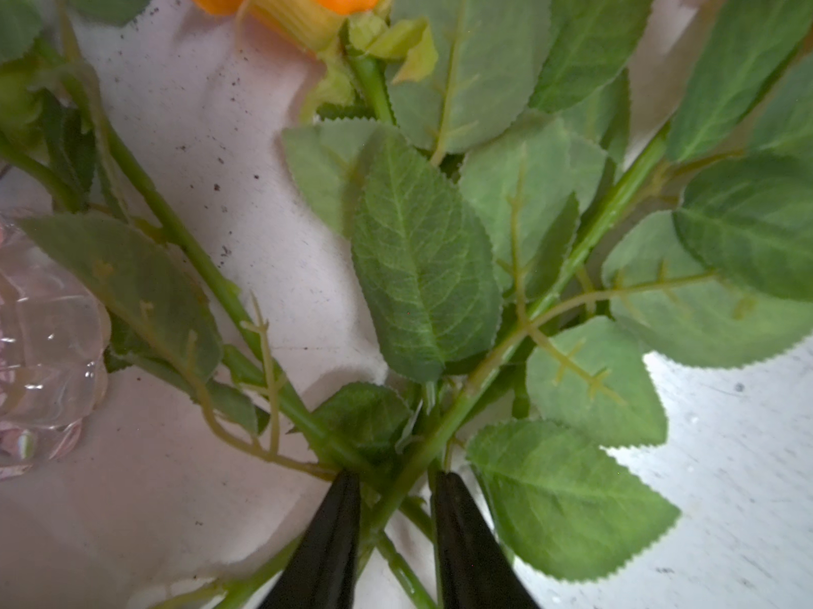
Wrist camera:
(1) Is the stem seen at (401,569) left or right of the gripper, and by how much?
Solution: Right by 2 mm
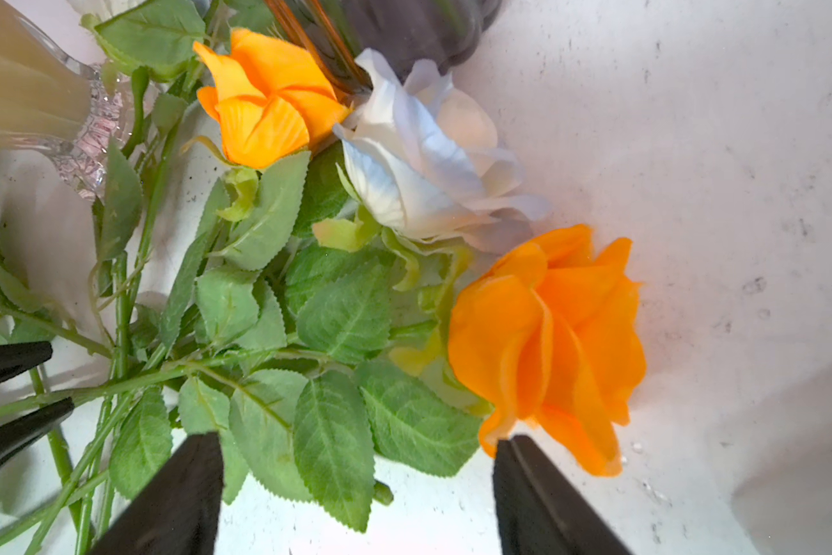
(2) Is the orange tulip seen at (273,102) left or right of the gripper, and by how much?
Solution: Left by 34 mm
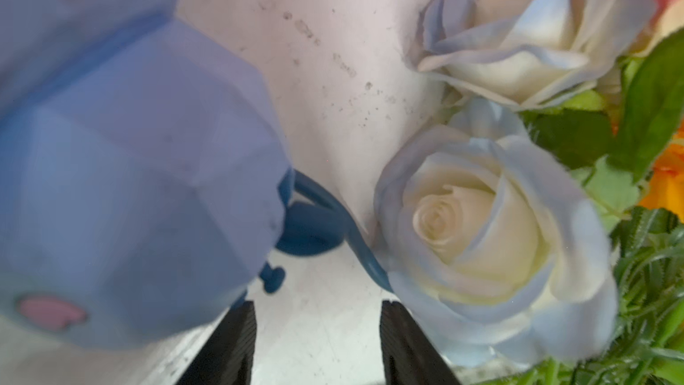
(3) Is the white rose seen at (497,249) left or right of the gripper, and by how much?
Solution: Right by 56 mm
